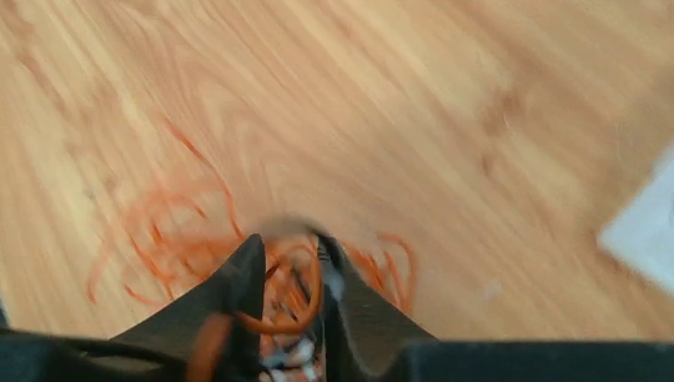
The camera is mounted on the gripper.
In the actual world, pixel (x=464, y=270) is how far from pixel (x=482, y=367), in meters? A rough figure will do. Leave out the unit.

0.23

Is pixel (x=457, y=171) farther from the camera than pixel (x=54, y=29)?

no

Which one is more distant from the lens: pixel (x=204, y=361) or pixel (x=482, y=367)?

pixel (x=204, y=361)

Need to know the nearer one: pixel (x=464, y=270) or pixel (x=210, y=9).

pixel (x=464, y=270)

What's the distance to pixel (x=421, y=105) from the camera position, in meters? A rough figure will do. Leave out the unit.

0.29

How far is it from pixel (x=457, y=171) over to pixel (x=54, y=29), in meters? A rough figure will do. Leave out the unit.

0.28

